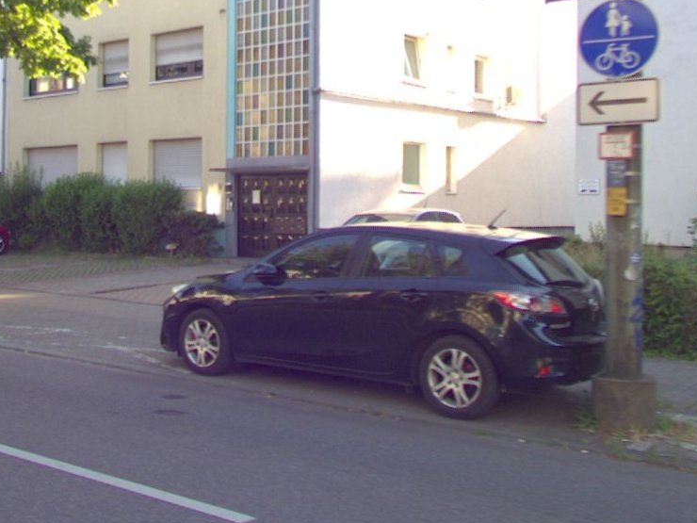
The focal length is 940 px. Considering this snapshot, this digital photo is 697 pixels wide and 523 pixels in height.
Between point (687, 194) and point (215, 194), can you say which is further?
point (215, 194)

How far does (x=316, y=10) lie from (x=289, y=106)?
2.21 m

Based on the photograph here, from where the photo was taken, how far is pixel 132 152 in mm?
24496

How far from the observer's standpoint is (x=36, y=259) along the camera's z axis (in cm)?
2417

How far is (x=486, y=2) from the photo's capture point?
28.5 metres

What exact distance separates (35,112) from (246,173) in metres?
8.42

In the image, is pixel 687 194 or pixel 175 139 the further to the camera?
pixel 175 139

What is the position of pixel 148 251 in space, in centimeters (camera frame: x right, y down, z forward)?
(-501, -23, 2308)

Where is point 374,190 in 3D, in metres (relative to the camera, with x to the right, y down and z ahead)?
(0.57, -1.68, 23.13)

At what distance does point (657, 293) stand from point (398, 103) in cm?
1401

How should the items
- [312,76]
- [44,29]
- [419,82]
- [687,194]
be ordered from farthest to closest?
[419,82] > [312,76] > [687,194] > [44,29]

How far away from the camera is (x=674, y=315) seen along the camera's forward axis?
36.0 ft

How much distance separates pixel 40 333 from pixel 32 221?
14.8m

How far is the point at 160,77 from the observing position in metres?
24.3

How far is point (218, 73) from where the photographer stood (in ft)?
74.5

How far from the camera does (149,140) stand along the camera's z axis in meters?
24.2

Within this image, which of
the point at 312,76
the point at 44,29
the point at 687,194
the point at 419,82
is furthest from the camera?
the point at 419,82

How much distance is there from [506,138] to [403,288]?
2246 centimetres

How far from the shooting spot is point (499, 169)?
2893cm

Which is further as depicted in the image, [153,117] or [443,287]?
[153,117]

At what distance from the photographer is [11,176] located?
27.4 meters

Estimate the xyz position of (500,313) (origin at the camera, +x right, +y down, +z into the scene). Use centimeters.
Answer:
(110, 36, 729)

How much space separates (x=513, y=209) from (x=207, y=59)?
1140cm
